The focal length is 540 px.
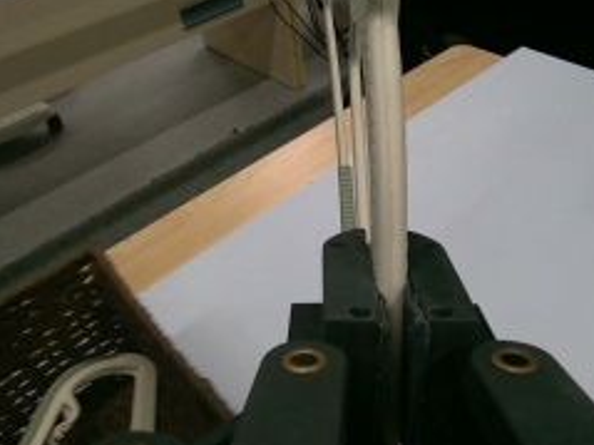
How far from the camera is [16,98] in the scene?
53.46 inches

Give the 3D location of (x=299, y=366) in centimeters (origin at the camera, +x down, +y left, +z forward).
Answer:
(2.0, 0.0, 7.3)

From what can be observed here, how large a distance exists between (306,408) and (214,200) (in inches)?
21.34

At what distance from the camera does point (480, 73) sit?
717 millimetres

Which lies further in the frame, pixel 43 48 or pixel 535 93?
pixel 43 48

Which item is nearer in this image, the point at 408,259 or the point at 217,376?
the point at 408,259

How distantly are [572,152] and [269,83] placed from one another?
1.496 metres

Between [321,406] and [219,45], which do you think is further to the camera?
[219,45]

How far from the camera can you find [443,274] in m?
0.090

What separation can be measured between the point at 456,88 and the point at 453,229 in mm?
280

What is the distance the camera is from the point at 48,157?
1.759m

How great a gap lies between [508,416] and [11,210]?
1.741 metres

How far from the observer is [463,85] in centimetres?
67.0

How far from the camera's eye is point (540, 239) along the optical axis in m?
0.472

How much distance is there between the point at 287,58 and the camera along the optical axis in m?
1.847

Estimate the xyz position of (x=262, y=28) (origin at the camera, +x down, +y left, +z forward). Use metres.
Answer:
(-0.654, 0.114, 1.856)

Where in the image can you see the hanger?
(386, 108)

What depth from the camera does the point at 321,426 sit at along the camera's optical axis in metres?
0.060
